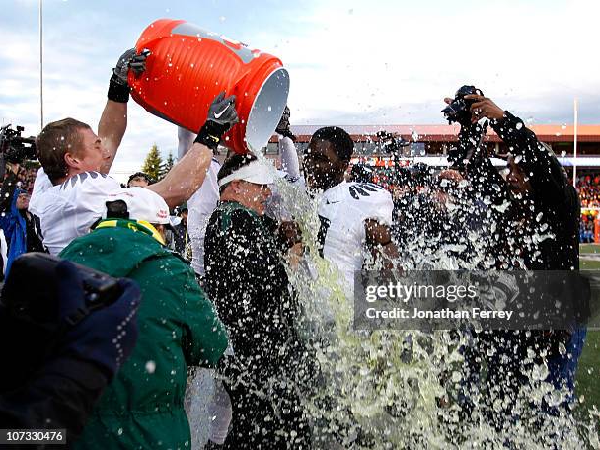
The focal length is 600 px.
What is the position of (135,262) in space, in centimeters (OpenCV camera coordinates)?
(-47, 11, 172)

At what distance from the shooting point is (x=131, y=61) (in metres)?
2.85

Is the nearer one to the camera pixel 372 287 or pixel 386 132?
pixel 372 287

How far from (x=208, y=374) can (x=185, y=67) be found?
212cm

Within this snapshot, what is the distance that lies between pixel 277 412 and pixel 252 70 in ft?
5.83

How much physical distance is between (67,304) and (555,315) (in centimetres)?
266

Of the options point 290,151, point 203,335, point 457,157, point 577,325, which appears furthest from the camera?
point 290,151

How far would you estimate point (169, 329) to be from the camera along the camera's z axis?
5.87 feet

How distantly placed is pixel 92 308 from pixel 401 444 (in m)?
2.56

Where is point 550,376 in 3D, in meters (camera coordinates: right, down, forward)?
(1.27, 0.77, 3.05)

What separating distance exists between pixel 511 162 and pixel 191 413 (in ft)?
8.63

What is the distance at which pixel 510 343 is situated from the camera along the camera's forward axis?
10.8ft

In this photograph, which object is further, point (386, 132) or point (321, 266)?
point (386, 132)

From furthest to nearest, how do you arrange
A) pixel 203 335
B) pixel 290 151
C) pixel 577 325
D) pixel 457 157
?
pixel 290 151, pixel 457 157, pixel 577 325, pixel 203 335

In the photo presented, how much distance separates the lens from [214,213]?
3.29 meters

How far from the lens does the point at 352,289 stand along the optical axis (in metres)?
3.40

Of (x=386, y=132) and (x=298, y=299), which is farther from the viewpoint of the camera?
(x=386, y=132)

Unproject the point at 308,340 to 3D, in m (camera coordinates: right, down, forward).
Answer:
(0.05, 0.64, 3.33)

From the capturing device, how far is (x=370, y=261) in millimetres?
3473

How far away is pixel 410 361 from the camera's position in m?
3.42

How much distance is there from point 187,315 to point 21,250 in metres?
5.69

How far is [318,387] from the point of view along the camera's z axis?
3.34 m

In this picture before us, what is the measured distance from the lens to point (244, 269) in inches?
123
